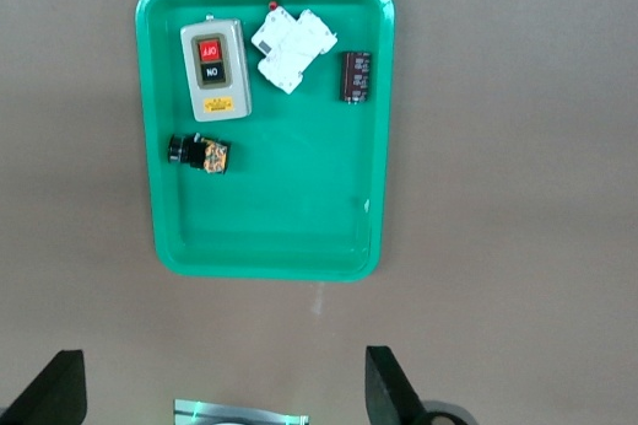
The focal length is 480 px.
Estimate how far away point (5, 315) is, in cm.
66.1
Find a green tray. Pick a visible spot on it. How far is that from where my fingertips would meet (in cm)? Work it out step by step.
Where the fingertips would meet: pixel (227, 357), depth ≈ 16.4 cm
Green tray: pixel (296, 208), depth ≈ 56.3 cm
Ahead = object depth − fingertip depth = 56.3 − 16.4 = 39.9 cm
Right of the fingertips ≈ 5.6 cm
Down from the fingertips ≈ -2.6 cm
Distance = √(ahead² + right² + down²) = √(39.9² + 5.6² + (-2.6)²) = 40.4 cm
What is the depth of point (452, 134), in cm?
51.9
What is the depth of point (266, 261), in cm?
57.5
